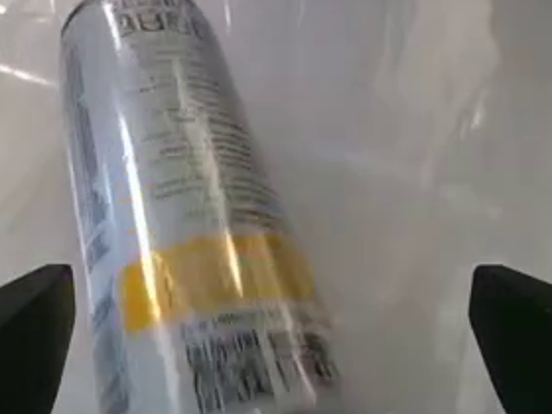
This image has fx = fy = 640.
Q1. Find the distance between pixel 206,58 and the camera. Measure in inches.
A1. Somewhere near 7 in.

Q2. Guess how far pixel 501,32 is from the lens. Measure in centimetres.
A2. It's 28 cm away.

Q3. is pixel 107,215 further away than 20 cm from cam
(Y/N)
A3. N

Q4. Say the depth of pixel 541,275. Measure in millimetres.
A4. Approximately 206 mm.

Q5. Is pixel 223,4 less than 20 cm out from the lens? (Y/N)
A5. N

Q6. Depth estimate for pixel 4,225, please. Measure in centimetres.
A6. Estimated at 21 cm.

